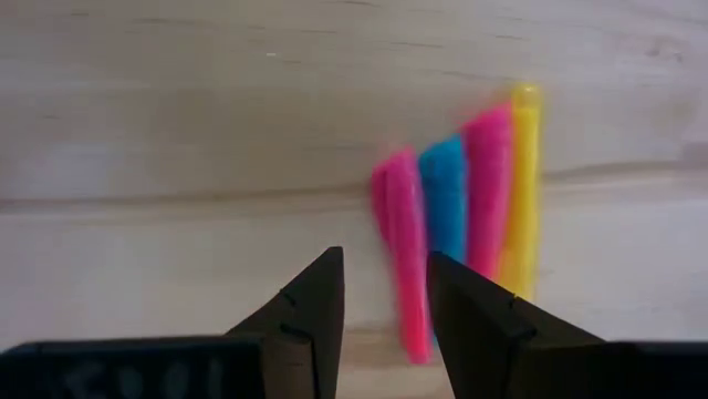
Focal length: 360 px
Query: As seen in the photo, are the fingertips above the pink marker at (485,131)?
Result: No.
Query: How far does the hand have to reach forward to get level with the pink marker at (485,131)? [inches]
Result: Around 0.6 in to go.
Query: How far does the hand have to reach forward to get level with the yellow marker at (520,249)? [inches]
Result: Around 0.7 in to go.
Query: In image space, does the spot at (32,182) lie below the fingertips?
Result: No.
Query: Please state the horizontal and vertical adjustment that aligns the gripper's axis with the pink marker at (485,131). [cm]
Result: The gripper should go 3.0 cm to the right and 3.8 cm up.
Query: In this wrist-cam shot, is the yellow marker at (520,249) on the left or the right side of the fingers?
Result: The answer is right.
